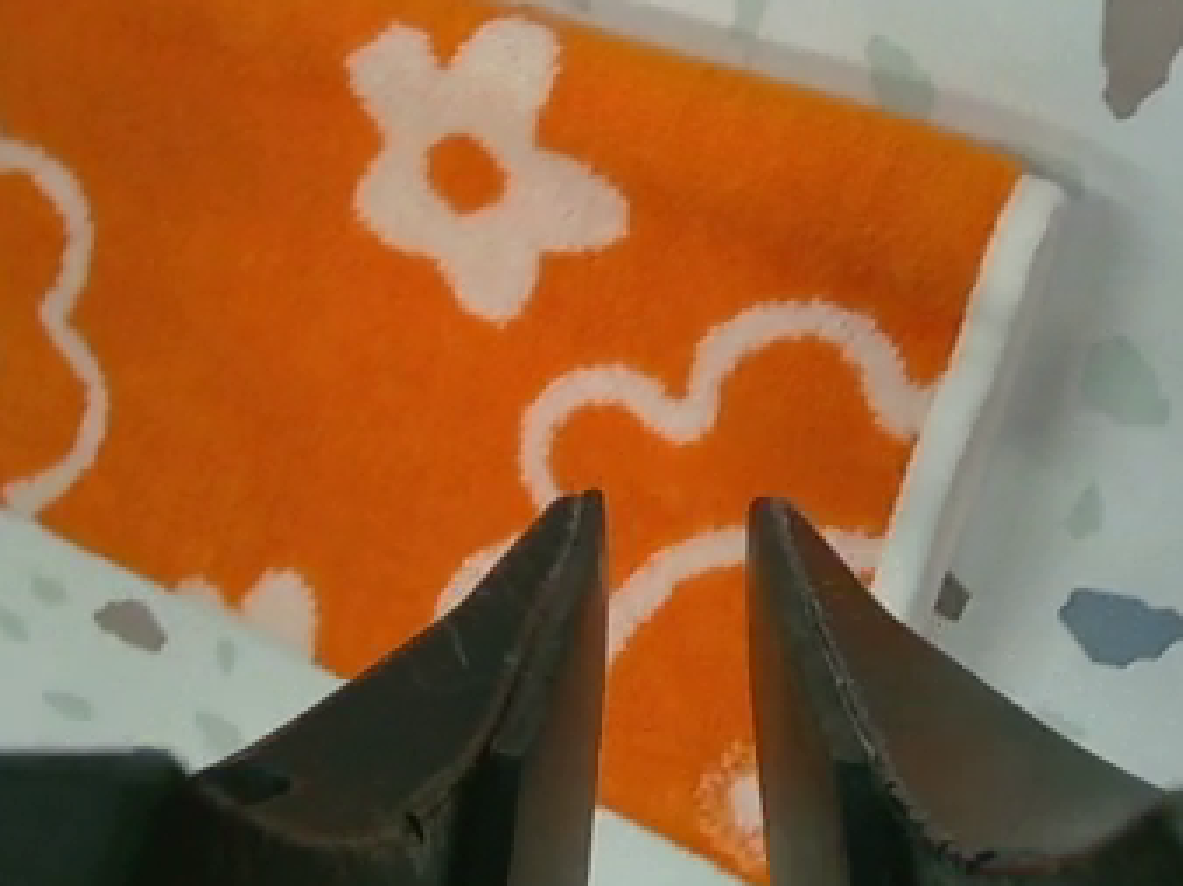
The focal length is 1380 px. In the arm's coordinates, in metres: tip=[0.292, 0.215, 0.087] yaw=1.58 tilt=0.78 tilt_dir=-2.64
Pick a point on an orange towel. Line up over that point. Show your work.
Orange towel: pixel (264, 264)
Spot straight below the gripper: (849, 411)
Offset right in the picture: about -0.110 m
Offset up in the picture: about 0.015 m
Picture right, in the arm's axes = (cos(yaw), sin(yaw)) = (cos(1.58), sin(1.58)) = (-0.009, 1.000)
Picture up, in the arm's axes = (-sin(yaw), cos(yaw)) = (-1.000, -0.009)
Move = offset right * picture right + offset up * picture up = -0.110 * (-0.009, 1.000) + 0.015 * (-1.000, -0.009) = (-0.014, -0.110) m
Target = tip + move = (0.292, 0.215) + (-0.014, -0.110) = (0.278, 0.105) m
Distance to move = sqrt((-0.014)^2 + (-0.110)^2) = 0.111 m
Lined up before moving (within 0.02 m)? 0.111 >= 0.02, so no
